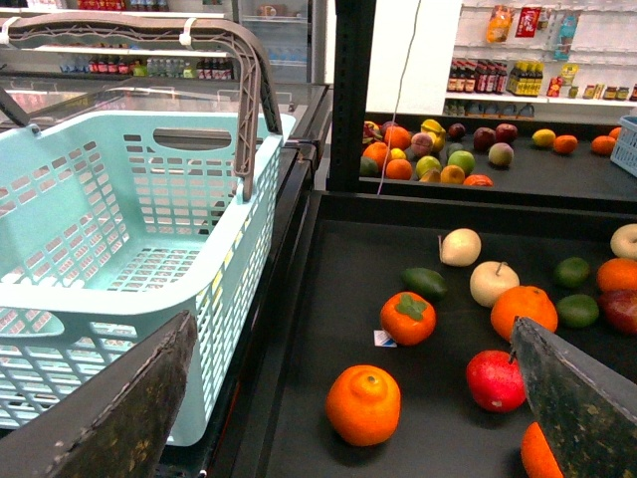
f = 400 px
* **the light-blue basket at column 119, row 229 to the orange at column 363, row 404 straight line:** 39.8 cm.
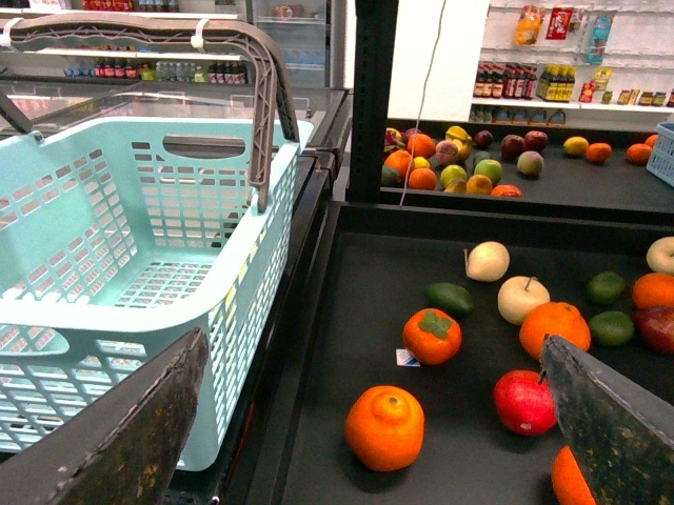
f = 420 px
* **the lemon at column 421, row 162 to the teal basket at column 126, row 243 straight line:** 94.8 cm.
